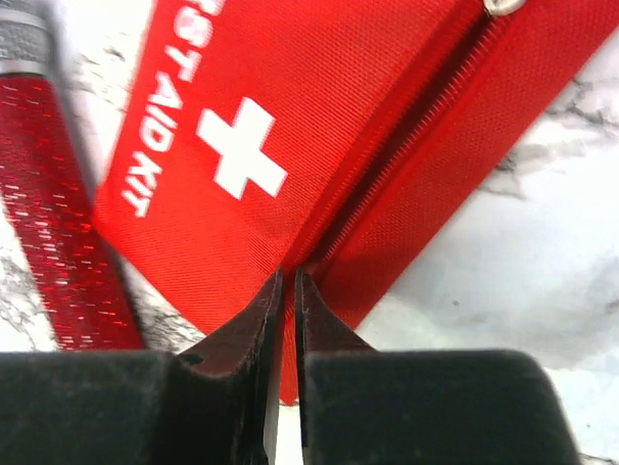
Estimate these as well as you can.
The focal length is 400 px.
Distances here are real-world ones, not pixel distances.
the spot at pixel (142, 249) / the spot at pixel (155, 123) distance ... 0.059m
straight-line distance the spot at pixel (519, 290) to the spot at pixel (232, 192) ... 0.104m
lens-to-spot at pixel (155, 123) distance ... 0.157m
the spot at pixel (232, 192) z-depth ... 0.150m
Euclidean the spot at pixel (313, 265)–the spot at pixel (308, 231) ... 0.014m
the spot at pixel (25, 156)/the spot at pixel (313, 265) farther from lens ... the spot at pixel (25, 156)
